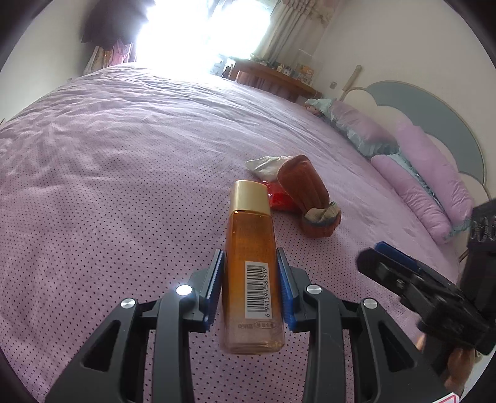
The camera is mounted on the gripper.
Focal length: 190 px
**Question:** Width of the amber bottle at (x=251, y=263) please.
**Answer:** 1.3 centimeters

**Question:** Measure the straight-line distance from the red wrapper at (x=281, y=200) to the doll at (x=316, y=107).
**Answer:** 140.2 centimeters

**Question:** Kindly provide the distance between the amber bottle at (x=251, y=263) and the white wrapper at (x=267, y=166).
**Answer:** 18.8 centimeters

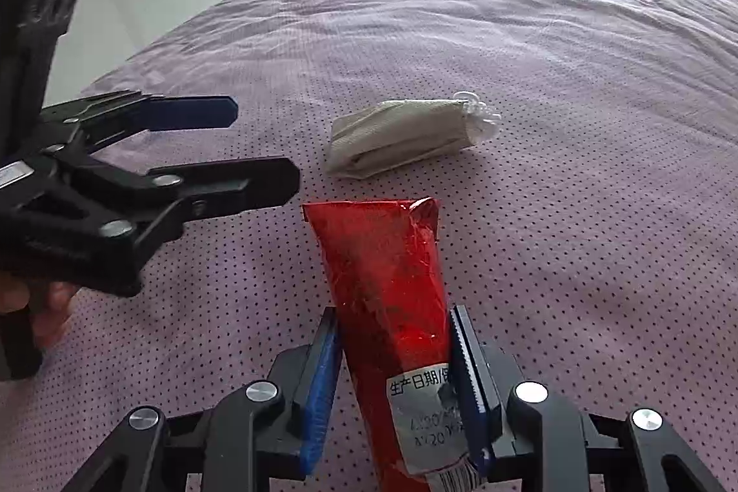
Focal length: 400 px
**Question:** Width of the pouch at (x=406, y=142) please.
**Answer:** 3.3 centimeters

**Question:** Measure the straight-line distance from the red foil packet at (x=386, y=276) to the pouch at (x=406, y=142).
**Answer:** 10.3 centimeters

